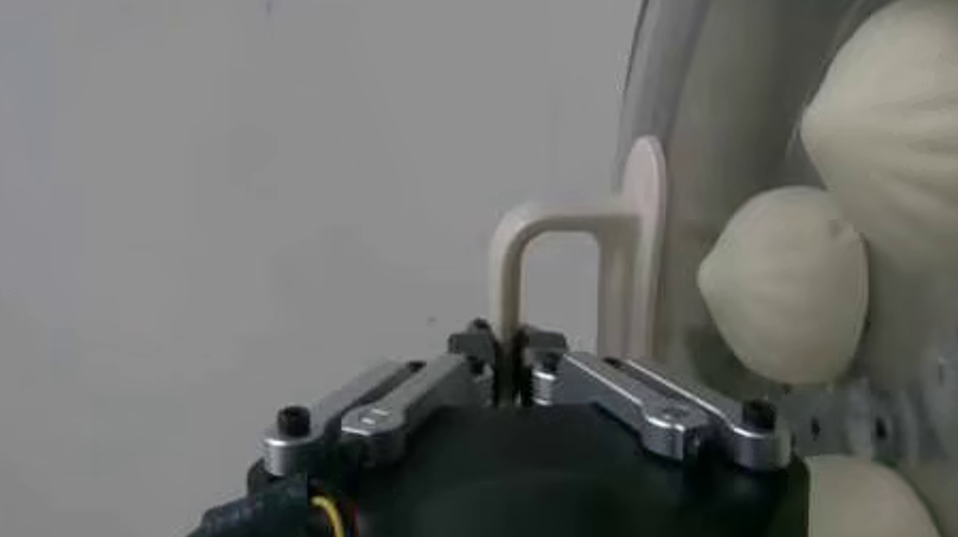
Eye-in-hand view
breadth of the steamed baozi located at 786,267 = 0.065 meters
